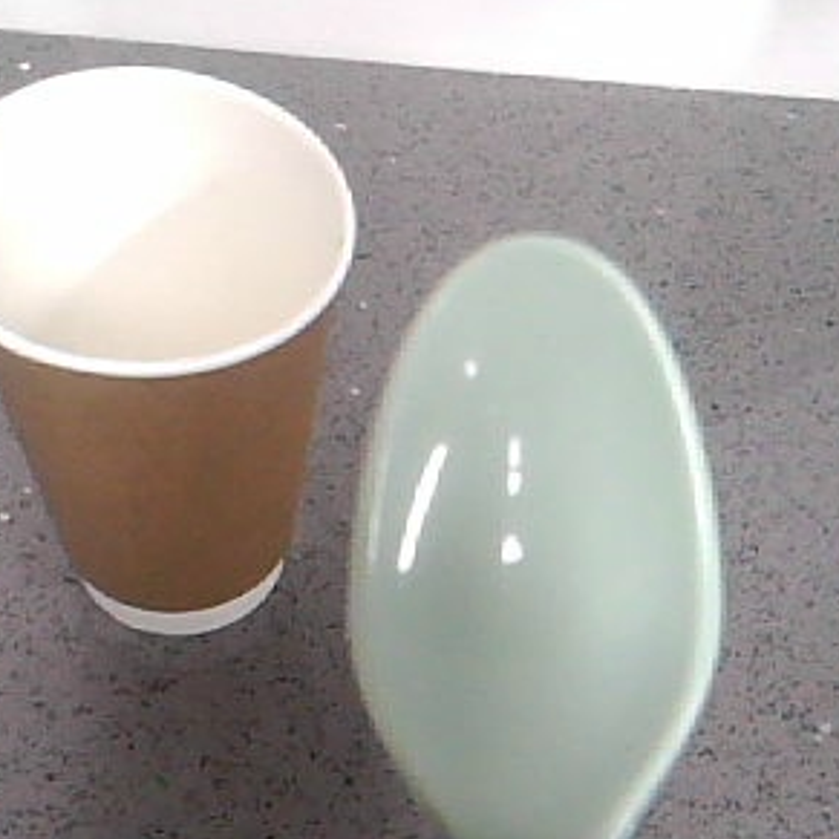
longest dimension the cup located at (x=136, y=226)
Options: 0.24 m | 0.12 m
0.12 m
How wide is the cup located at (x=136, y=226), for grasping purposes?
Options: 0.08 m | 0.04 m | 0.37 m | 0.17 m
0.08 m
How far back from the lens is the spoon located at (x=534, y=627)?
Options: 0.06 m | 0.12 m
0.12 m
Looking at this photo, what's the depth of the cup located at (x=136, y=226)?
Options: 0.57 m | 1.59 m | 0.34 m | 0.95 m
0.34 m
